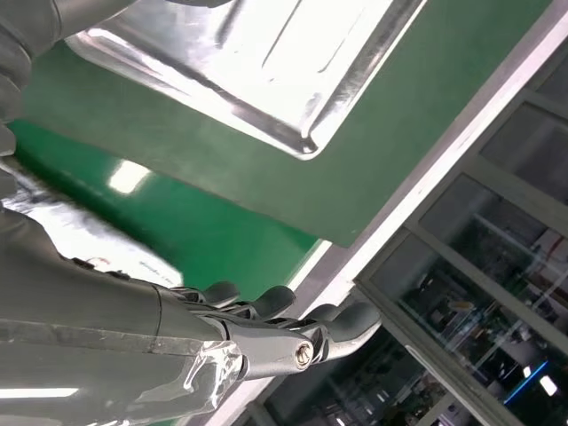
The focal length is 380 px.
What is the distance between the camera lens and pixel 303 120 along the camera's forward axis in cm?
32.1

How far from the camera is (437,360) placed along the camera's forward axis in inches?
88.12

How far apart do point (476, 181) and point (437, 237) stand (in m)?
0.420

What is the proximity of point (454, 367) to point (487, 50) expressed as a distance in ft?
6.802

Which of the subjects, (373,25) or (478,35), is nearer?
(373,25)

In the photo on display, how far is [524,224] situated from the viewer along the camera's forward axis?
2.250 meters

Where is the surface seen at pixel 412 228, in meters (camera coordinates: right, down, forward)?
(0.826, 0.100, 2.485)

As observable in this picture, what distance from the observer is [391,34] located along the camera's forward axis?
315 mm

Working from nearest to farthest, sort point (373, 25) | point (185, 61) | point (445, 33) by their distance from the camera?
point (185, 61), point (373, 25), point (445, 33)

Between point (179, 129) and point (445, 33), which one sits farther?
point (445, 33)

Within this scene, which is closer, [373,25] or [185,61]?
[185,61]

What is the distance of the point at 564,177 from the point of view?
2213 mm

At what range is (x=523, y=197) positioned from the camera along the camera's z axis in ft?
7.401

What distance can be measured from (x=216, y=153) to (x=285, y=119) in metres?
0.115

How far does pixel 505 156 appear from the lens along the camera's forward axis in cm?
236.0

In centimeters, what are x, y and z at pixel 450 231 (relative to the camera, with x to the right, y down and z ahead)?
(104.1, 11.4, 241.1)

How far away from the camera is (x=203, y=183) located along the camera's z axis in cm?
41.2

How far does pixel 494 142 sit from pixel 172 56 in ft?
8.542

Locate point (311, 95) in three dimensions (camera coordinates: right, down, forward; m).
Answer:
(0.022, -0.095, 0.311)

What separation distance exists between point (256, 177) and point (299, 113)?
0.156 meters

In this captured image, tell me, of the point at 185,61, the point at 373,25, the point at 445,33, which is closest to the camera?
the point at 185,61

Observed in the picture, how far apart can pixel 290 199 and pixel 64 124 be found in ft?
0.997

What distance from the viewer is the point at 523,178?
7.535ft
